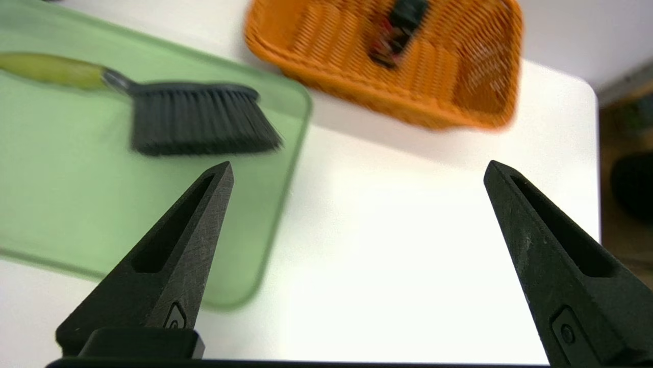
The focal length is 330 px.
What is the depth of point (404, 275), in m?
0.367
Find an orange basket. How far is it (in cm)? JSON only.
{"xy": [450, 87], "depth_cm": 44.2}
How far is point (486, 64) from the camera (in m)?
0.403
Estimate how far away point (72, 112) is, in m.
0.352
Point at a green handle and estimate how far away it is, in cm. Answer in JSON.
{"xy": [44, 68], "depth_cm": 33.3}
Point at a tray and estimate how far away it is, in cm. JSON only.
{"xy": [87, 192], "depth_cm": 33.3}
